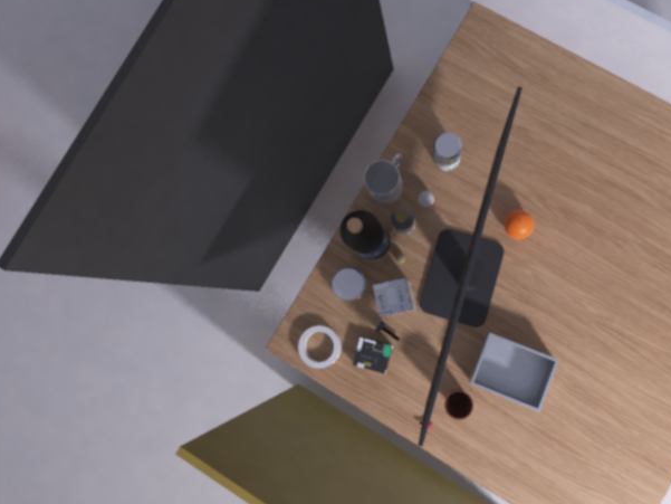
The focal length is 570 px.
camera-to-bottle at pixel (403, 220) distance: 1.31 m
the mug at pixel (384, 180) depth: 1.47 m
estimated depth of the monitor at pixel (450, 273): 1.41 m
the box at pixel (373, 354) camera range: 1.41 m
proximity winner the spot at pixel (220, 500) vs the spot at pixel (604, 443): The spot at pixel (604, 443)
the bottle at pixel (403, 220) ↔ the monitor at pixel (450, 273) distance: 0.21 m
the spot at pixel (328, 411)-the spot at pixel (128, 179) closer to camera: The spot at pixel (128, 179)
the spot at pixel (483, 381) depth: 1.38 m
